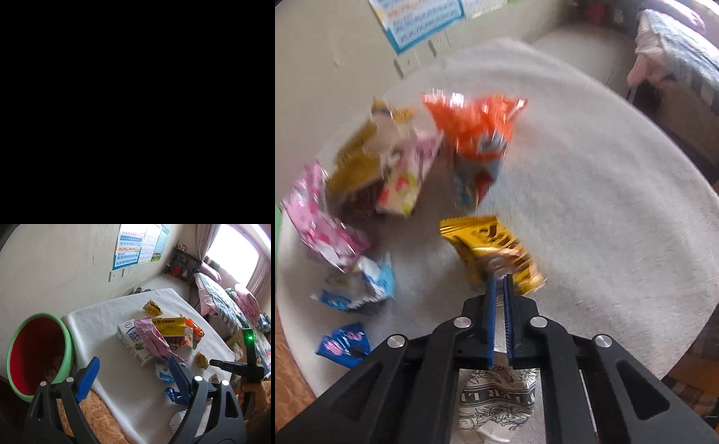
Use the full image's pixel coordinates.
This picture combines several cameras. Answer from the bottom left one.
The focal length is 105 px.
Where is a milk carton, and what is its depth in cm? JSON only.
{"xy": [130, 340], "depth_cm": 23.2}
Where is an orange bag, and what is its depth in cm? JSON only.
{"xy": [194, 329], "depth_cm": 29.7}
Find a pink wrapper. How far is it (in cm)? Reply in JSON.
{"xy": [152, 339], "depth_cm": 20.3}
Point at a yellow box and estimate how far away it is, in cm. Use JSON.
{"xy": [169, 325], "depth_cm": 26.4}
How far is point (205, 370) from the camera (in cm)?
26.3
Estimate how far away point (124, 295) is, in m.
1.101
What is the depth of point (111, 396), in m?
0.181
